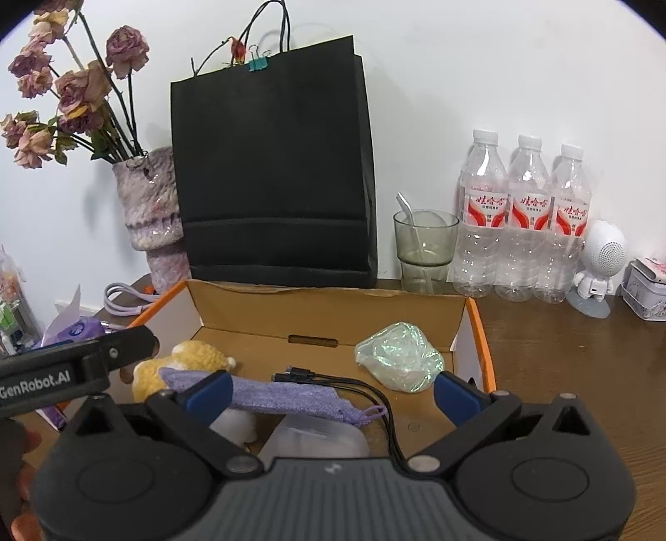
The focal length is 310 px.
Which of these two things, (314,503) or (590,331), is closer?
(314,503)

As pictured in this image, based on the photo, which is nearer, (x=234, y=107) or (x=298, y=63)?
(x=298, y=63)

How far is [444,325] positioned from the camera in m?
0.30

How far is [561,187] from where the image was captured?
0.991 feet

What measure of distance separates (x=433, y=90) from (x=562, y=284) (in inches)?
13.07

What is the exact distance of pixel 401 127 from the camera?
0.36m

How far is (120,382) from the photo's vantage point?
0.25 m

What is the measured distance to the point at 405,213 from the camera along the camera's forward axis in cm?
41.9

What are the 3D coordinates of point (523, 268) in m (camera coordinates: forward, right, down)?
(0.375, 0.265, -0.044)

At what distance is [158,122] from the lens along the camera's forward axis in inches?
16.82

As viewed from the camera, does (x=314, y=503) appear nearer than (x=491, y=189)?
Yes

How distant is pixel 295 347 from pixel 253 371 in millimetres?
56

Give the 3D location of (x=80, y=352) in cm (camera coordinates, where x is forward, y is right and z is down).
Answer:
(9.7, -10.8, 2.2)

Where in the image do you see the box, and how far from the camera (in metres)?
(333,300), 0.313 metres

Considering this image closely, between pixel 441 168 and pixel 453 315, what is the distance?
217 millimetres

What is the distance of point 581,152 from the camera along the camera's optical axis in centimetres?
27.3

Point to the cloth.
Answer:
(283,395)

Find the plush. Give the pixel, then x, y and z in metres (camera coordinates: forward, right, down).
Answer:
(183, 362), at (0.244, -0.132, 0.055)

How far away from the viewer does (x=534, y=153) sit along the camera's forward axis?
0.30m

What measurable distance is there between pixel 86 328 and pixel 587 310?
67.6 centimetres
